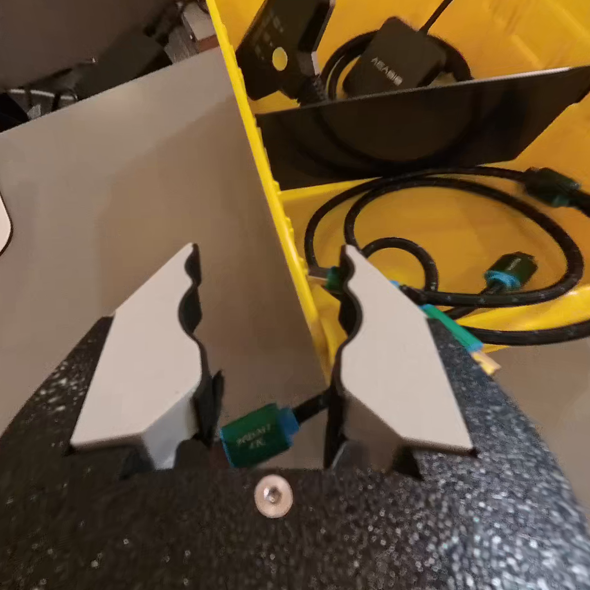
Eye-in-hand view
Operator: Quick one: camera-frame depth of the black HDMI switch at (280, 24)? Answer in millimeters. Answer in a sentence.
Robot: The depth of the black HDMI switch at (280, 24) is 212 mm.
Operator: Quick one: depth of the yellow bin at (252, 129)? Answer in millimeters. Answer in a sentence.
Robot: The depth of the yellow bin at (252, 129) is 145 mm.
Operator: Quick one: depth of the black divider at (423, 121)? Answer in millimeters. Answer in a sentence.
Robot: The depth of the black divider at (423, 121) is 195 mm.
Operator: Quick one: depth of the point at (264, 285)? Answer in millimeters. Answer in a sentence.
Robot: The depth of the point at (264, 285) is 229 mm.
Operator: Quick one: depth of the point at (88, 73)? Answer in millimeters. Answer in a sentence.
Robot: The depth of the point at (88, 73) is 325 mm.
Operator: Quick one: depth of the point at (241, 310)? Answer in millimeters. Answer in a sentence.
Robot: The depth of the point at (241, 310) is 223 mm.
